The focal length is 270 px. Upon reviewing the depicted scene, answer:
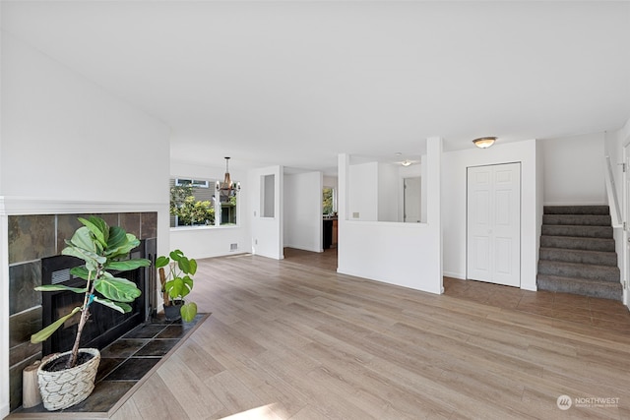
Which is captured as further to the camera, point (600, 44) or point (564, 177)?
point (564, 177)

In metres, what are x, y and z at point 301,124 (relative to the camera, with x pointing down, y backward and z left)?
(-1.13, -3.54, 0.18)

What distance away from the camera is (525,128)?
3.65 meters

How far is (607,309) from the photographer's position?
3508mm

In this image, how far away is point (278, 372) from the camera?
219 cm

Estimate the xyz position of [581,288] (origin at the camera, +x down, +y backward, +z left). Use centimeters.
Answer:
(120, -408, -407)

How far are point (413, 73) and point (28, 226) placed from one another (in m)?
3.01

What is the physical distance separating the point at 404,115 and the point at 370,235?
250 cm

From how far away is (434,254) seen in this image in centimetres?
421

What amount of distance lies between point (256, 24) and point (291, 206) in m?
7.48

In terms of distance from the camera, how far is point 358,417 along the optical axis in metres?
1.70

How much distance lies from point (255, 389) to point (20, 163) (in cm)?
229

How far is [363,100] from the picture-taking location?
2764 millimetres

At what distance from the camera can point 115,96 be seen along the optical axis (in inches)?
104

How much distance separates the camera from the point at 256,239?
7.64 meters

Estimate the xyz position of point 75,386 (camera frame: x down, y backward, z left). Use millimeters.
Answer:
(1162, -1763, 1581)

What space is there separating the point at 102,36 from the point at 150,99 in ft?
3.45

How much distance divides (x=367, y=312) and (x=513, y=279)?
9.54 ft

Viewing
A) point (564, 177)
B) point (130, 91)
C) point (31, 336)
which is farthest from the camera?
point (564, 177)

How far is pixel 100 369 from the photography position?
217 centimetres

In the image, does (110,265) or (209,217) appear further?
(209,217)

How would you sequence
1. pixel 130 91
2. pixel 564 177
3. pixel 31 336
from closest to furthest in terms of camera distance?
pixel 31 336, pixel 130 91, pixel 564 177

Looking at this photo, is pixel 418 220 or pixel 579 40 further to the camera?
pixel 418 220
